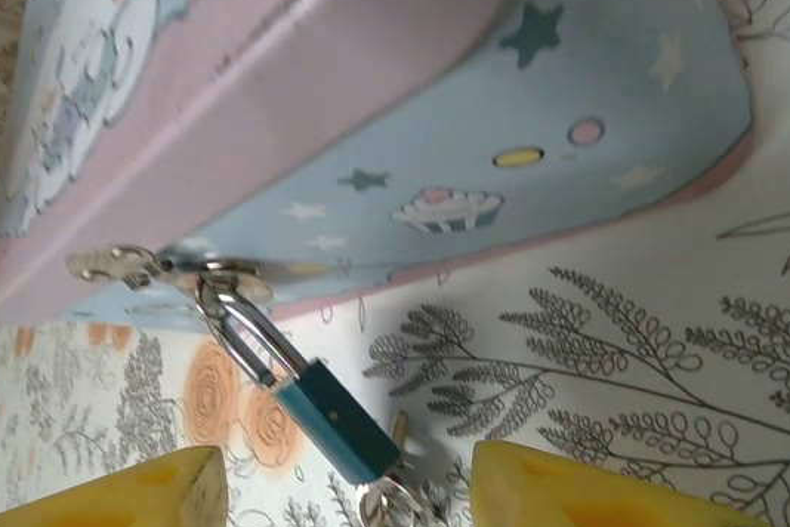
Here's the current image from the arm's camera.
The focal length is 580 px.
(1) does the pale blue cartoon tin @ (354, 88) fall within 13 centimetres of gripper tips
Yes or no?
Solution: yes
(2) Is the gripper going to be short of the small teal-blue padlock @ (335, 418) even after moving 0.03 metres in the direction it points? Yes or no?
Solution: no
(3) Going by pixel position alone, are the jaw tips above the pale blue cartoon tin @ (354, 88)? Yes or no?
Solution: no
